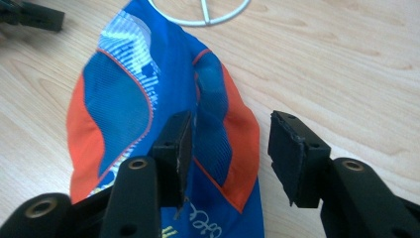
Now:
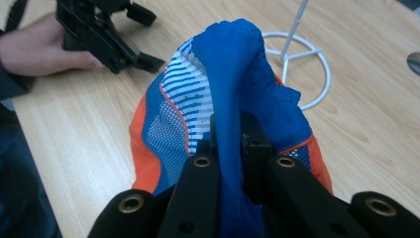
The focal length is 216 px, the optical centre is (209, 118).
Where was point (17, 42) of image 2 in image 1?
out of view
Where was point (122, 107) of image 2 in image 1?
[27, 77]
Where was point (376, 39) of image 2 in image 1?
out of view
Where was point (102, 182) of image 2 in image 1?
[21, 164]
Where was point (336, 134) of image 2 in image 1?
[273, 28]
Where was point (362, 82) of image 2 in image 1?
out of view
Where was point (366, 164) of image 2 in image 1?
[311, 44]
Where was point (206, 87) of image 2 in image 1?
out of view
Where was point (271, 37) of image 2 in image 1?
out of view
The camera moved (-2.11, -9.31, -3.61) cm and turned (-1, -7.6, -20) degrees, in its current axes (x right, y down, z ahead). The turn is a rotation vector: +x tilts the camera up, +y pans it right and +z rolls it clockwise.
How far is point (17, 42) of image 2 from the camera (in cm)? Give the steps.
Same point in image 1: out of view, so can't triangulate
Depth ≈ 25.6 cm
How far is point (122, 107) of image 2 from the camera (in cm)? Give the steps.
Same point in image 1: (27, 77)
Lens distortion: small
Corrected for the turn = (27, 77) rotated by (1, 7.6, 20) degrees = (93, 27)
Disparity in y = 27 − 107 = -80 px
Pixels from centre = 27 − 118 = -91 px
Depth = (focal length × move down − pixels from centre × move ahead) / disparity = (216 × (-9.31) − (-91) × (-3.61)) / (-80) = (-2010.96 − 328.51) / (-80) = -2339.47 / (-80) = 29.2 cm
